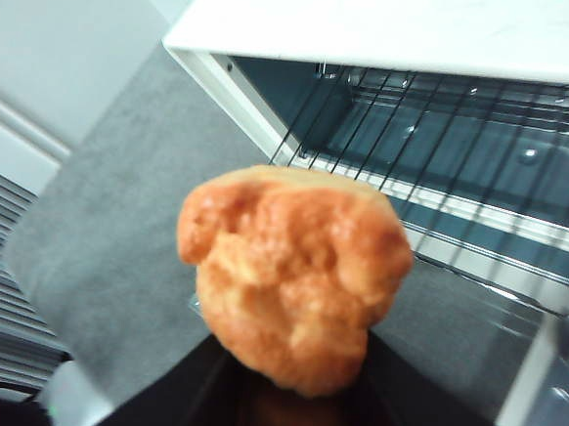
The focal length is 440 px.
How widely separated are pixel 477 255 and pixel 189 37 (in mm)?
254

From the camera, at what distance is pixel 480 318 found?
311 millimetres

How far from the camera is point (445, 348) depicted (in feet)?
1.026

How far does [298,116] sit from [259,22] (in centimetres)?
15.0

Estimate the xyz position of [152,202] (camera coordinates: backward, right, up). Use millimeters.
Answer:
(-580, -174, 13)

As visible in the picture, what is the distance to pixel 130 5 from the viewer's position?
135.6 centimetres

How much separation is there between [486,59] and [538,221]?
6.17 inches

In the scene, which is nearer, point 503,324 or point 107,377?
point 503,324

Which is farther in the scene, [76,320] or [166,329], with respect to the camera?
[76,320]

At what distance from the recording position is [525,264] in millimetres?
303

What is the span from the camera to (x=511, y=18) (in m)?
0.165

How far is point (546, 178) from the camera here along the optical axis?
0.310 metres

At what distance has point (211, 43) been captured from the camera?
0.907ft

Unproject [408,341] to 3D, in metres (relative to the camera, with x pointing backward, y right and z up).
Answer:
(-0.328, 0.092, -0.096)

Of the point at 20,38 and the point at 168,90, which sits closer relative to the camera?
the point at 168,90

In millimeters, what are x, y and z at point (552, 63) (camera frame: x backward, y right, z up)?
(-149, 91, 50)

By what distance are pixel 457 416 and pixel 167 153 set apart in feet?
1.939

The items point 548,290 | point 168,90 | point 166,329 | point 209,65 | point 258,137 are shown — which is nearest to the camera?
point 548,290

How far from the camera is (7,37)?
116.3cm

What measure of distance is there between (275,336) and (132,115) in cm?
71.5

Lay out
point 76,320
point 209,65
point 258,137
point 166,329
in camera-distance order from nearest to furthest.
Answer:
point 209,65, point 258,137, point 166,329, point 76,320

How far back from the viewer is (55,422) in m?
0.472
